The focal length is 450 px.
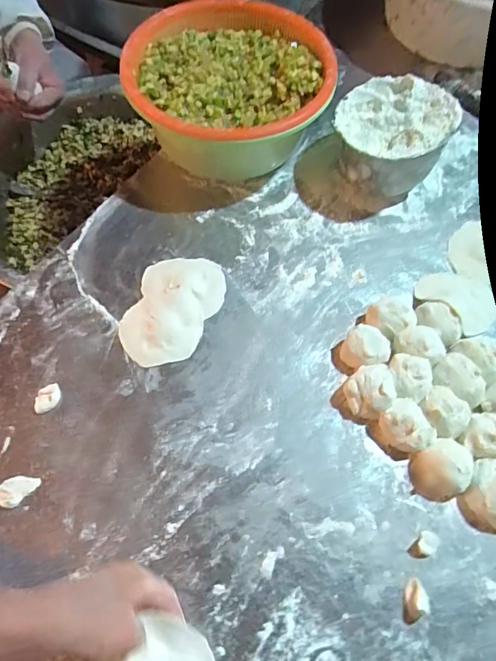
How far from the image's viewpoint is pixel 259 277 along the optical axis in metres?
0.578

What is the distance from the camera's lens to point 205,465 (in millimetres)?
471

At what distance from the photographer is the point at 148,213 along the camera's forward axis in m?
0.626

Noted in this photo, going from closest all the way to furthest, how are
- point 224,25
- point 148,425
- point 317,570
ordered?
point 317,570 < point 148,425 < point 224,25

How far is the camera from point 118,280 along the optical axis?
570mm

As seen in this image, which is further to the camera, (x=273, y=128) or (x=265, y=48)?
(x=265, y=48)

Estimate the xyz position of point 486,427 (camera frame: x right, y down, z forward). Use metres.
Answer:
(0.243, 0.099, 0.464)

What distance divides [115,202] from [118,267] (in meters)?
0.111

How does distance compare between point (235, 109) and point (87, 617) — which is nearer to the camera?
point (87, 617)

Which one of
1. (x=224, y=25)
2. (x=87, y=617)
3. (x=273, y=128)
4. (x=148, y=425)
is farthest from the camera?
(x=224, y=25)

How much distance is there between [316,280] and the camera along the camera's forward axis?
0.577m

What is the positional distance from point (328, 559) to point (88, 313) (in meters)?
0.381

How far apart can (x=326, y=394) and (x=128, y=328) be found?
243 mm

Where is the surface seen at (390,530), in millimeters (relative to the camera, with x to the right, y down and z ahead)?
(140, 197, 444)

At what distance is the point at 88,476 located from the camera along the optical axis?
46.3 centimetres

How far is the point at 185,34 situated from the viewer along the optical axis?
652 mm

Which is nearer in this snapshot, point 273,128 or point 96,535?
point 96,535

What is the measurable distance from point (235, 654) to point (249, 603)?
0.041 metres

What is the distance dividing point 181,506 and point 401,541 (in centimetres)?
21.9

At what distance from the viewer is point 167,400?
1.647ft

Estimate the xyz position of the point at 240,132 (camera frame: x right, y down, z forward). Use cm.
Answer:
(-0.9, -23.0, 53.4)

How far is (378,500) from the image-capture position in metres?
0.458

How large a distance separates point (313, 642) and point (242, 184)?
0.544 m
